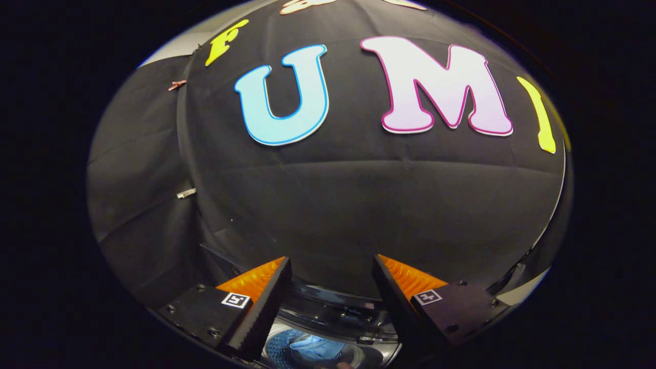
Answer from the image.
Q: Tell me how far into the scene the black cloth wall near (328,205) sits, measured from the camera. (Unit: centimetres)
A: 45.0 cm.
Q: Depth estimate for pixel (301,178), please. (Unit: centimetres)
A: 44.6 cm.
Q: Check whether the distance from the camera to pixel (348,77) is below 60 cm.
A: Yes.
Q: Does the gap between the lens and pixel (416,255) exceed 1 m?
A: No.
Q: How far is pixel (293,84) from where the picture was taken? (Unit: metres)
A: 0.338 m.
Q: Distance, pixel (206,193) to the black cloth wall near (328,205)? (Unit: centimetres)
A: 62.1 cm.
